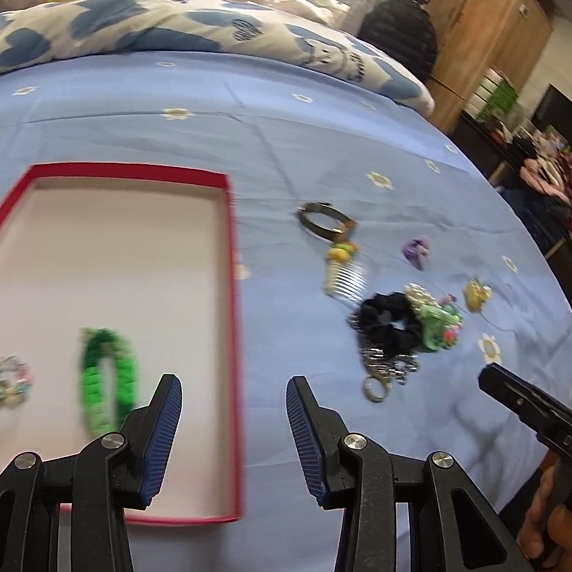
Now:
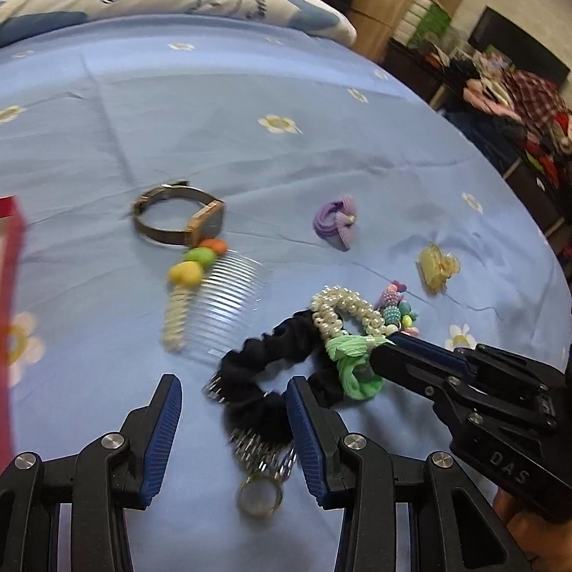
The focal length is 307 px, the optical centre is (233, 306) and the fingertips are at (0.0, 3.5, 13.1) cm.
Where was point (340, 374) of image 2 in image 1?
[423, 328]
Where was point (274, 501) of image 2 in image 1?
[384, 394]
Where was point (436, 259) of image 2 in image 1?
[476, 289]
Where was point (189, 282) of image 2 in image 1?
[342, 259]
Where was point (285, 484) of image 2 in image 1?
[391, 385]
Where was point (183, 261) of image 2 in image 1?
[336, 248]
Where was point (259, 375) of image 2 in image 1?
[379, 316]
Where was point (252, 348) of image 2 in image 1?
[380, 297]
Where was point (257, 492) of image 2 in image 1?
[375, 386]
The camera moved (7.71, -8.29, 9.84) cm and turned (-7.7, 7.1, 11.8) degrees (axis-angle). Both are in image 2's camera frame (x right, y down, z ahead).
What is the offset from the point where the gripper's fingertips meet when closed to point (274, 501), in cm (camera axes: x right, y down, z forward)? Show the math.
In image 1: (384, 394)
Lens distortion: too large to triangulate
Depth by eye: about 13.2 cm
Right of the camera: about 2.1 cm
Down from the camera: about 10.0 cm
Offset = (right, down, depth) - fingertips = (2.1, 10.0, 13.2) - (0.0, 3.5, 13.1) = (2.1, 6.5, 0.1) cm
Between the fingers? no
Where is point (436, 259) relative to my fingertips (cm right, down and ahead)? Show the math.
In image 1: (476, 289)
Lens distortion: too large to triangulate
Depth by eye: about 22.0 cm
Right of the camera: about 17.5 cm
Down from the camera: about -4.0 cm
Offset = (right, down, depth) - fingertips = (17.5, -4.0, 22.0) - (0.0, 3.5, 13.1) = (17.5, -7.5, 8.9) cm
Between the fingers? no
